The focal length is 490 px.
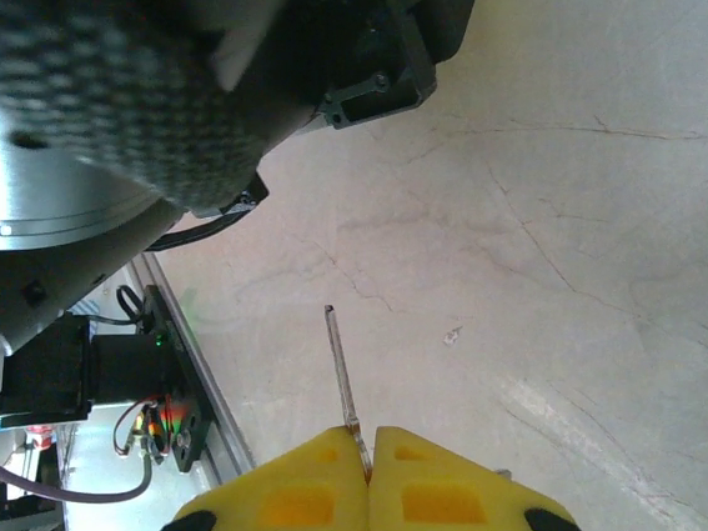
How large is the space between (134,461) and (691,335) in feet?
1.840

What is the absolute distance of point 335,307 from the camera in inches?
10.23

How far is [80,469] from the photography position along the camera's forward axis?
0.781 metres

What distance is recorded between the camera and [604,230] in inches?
5.93

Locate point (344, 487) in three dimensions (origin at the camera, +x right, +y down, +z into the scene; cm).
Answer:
(-0.1, 3.1, 6.9)

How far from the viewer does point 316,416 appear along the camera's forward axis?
26.7 centimetres

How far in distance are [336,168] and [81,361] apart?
0.273 meters

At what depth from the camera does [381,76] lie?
135mm

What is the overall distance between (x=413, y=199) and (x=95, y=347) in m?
0.321

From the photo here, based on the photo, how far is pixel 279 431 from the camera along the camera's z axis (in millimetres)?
298

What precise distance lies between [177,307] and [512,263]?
366 millimetres

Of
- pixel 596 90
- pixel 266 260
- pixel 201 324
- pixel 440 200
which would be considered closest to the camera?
pixel 596 90

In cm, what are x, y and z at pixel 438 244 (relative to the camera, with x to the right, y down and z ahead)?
(3.6, -0.9, 20.5)

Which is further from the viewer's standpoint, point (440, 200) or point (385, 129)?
point (385, 129)

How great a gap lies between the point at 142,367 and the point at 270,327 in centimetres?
16.9

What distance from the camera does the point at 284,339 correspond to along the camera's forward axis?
0.984 feet

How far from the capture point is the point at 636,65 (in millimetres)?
147

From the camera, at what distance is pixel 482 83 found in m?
0.193

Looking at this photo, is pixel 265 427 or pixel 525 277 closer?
pixel 525 277

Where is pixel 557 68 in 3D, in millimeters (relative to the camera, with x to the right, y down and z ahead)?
(70, -68, 167)

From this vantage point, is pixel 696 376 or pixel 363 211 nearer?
pixel 696 376

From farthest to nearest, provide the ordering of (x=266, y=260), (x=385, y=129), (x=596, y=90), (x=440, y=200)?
(x=266, y=260)
(x=385, y=129)
(x=440, y=200)
(x=596, y=90)

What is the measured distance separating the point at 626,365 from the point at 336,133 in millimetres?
188
